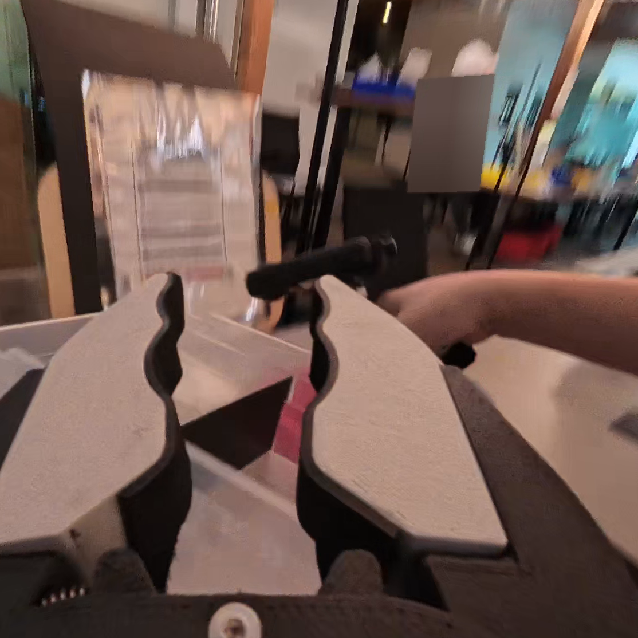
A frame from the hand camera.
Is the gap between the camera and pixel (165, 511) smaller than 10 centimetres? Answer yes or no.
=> Yes
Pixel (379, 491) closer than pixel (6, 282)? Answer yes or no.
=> Yes
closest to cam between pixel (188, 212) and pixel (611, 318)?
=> Pixel (611, 318) is nearer the lens.
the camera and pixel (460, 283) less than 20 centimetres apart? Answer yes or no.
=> No
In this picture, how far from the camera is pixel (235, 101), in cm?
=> Close to 61.0 centimetres.
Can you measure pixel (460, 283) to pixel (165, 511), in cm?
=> 32.5 centimetres or so.
